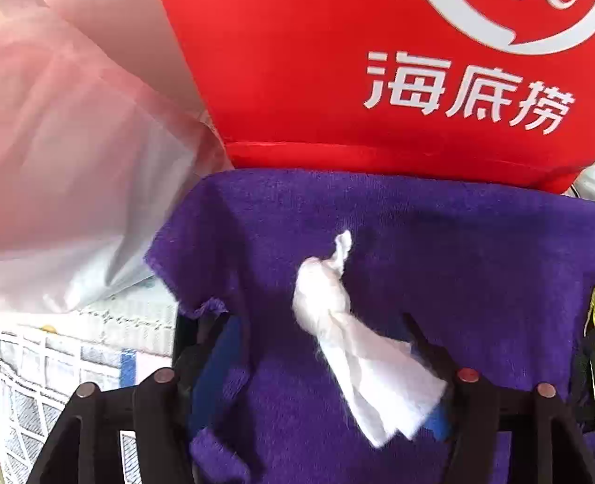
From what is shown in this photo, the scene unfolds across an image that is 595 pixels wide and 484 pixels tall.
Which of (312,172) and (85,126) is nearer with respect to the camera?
(85,126)

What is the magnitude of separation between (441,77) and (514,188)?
0.290 ft

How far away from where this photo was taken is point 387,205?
136 millimetres

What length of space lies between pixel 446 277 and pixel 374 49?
4.65 inches

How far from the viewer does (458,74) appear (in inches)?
3.10

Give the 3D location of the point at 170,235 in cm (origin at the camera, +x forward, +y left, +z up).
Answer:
(12.2, 5.7, 0.3)

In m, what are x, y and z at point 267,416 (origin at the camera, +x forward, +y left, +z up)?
(0.120, 0.016, -0.084)

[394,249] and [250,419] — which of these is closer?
[250,419]

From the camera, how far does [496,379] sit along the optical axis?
0.377ft

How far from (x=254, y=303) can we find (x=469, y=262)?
11.9 centimetres

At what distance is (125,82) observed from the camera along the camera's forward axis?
0.099m

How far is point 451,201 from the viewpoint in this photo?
0.132 m

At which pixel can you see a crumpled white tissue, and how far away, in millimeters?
(353,341), 97 millimeters

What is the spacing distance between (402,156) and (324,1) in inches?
3.22

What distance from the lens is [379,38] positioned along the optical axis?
0.238ft

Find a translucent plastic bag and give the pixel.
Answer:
(48, 163)

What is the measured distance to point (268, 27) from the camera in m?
0.073

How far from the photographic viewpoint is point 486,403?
56mm

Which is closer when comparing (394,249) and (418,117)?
(418,117)
